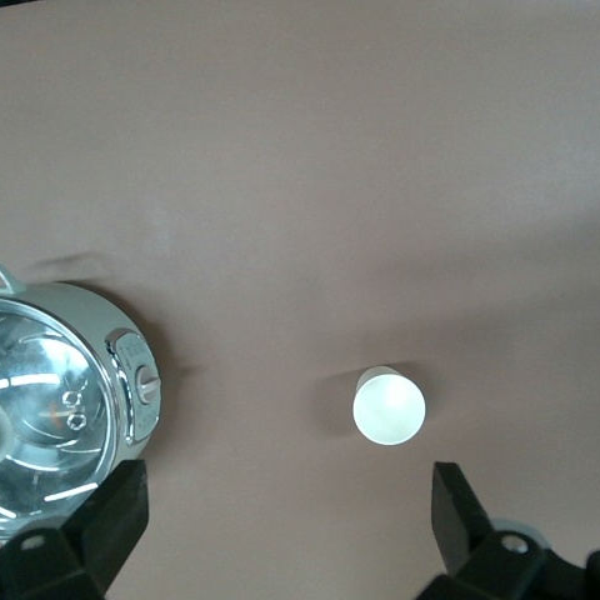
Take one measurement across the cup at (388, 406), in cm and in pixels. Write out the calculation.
Physical size ≈ 7.7 cm
Edges: (353, 406), (425, 406)
Size in the image = 425 - 353 = 72 px
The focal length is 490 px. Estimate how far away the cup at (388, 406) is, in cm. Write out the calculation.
Distance = focal length × physical size / size in the image = 490 × 7.7 / 72 = 52.4 cm
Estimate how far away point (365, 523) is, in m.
0.615
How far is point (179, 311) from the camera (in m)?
0.586
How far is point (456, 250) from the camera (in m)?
0.579
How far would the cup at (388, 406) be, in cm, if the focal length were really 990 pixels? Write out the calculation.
Distance = focal length × physical size / size in the image = 990 × 7.7 / 72 = 105.9 cm
